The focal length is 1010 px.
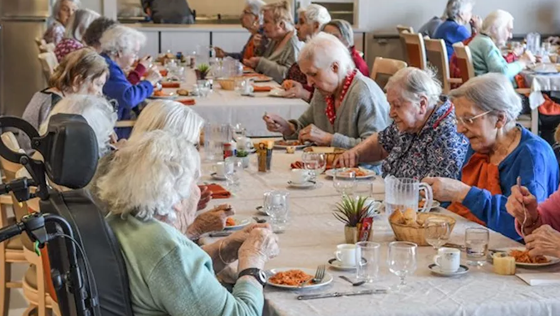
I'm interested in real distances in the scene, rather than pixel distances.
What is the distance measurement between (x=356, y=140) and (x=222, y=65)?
9.71 ft

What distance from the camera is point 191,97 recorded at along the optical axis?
6.01 m

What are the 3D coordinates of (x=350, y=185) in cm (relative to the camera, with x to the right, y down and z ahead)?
(24, 9, 347)

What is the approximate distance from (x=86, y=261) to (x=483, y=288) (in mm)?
933

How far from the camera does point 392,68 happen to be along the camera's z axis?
5748mm

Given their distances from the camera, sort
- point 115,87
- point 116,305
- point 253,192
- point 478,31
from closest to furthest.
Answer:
point 116,305 < point 253,192 < point 115,87 < point 478,31

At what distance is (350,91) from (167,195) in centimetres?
251

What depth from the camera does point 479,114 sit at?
3.17 m

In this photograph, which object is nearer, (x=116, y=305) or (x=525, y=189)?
(x=116, y=305)

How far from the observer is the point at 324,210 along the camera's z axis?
320 cm

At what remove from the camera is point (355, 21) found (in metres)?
11.7

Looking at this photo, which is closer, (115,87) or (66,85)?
(66,85)

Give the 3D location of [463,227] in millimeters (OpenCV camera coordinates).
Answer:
(533, 202, 2938)

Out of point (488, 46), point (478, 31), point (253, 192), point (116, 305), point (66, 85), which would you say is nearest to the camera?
point (116, 305)

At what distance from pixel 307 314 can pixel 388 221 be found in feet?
2.44

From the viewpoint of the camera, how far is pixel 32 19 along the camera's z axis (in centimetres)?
993

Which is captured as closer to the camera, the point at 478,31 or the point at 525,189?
the point at 525,189

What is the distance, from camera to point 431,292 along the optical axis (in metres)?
2.32

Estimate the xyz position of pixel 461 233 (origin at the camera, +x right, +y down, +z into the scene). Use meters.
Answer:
(0.51, 0.21, 2.86)

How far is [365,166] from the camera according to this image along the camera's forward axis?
4338 mm

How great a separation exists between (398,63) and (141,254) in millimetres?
3787

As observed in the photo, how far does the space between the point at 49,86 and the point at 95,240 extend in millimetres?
2759

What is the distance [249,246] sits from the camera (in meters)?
2.42
